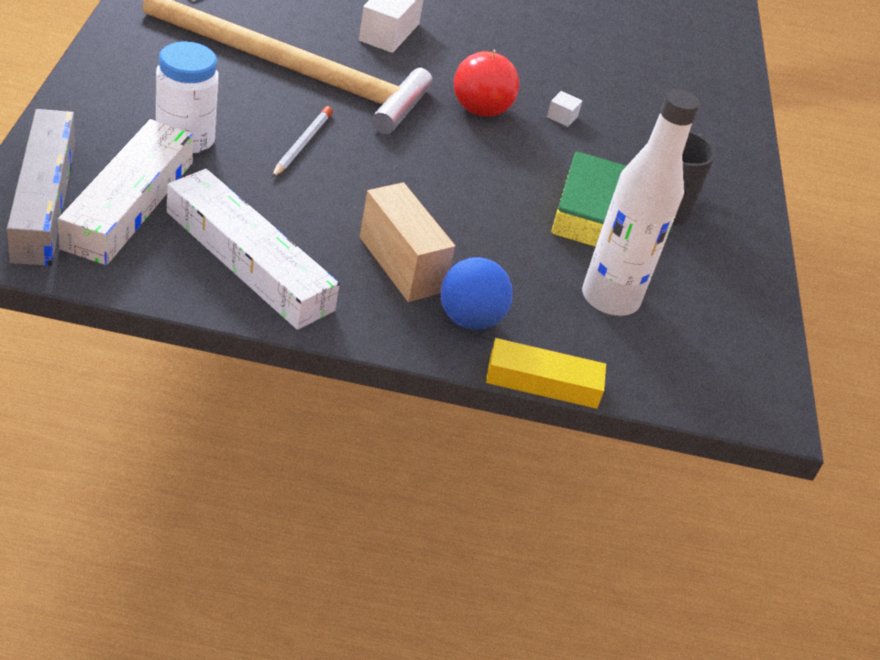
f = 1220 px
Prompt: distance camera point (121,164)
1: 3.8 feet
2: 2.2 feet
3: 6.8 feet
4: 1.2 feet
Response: 1

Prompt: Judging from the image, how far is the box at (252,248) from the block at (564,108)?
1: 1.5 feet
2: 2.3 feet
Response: 1

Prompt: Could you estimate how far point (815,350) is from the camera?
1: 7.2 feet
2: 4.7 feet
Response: 1

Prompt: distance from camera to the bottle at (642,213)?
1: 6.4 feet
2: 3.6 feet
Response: 2

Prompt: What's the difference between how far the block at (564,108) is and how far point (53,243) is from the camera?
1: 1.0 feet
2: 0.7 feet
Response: 1

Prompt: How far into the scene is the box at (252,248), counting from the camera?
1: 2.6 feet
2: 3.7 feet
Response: 2

